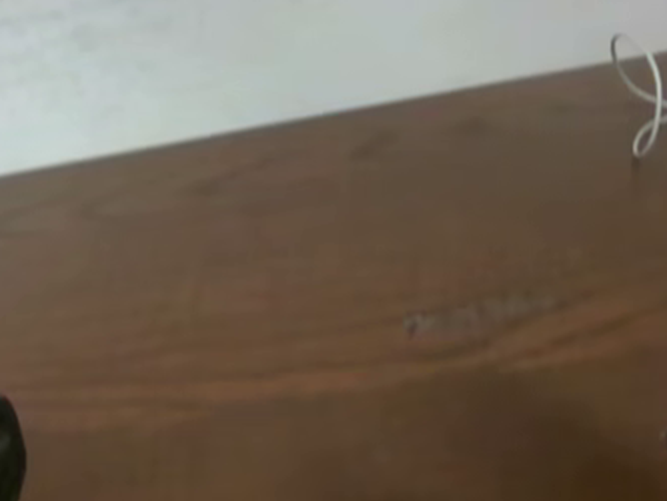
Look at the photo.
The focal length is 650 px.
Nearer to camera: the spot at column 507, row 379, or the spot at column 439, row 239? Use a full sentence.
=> Comparing how far the spot at column 507, row 379 and the spot at column 439, row 239 are from the camera, the nearer is the spot at column 507, row 379.
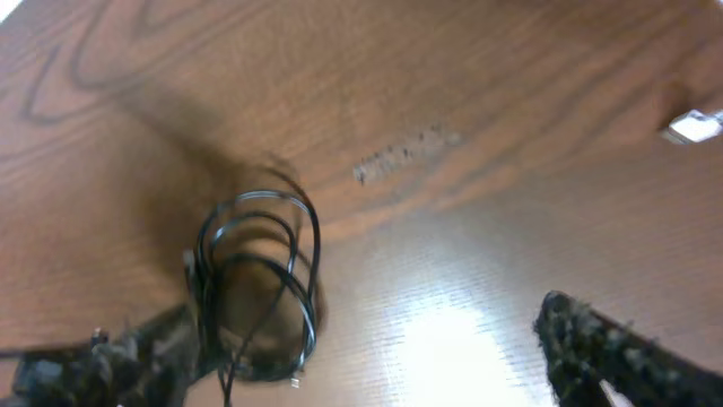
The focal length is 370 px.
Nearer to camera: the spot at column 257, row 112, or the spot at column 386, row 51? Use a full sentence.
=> Comparing how far the spot at column 257, row 112 and the spot at column 386, row 51 are from the camera, the nearer is the spot at column 386, row 51.
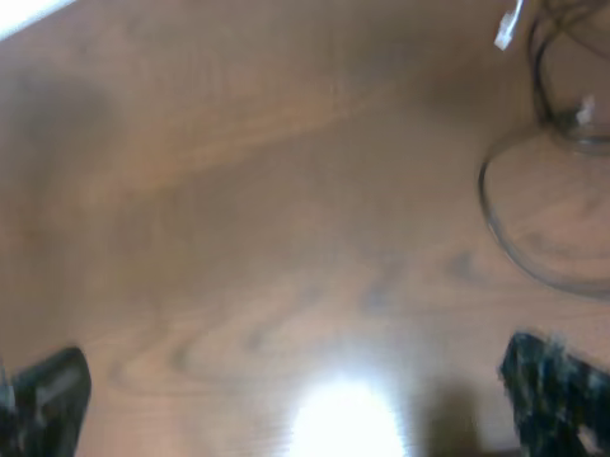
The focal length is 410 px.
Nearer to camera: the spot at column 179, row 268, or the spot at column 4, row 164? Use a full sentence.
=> Comparing how far the spot at column 179, row 268 and the spot at column 4, row 164 are from the camera, the nearer is the spot at column 179, row 268.
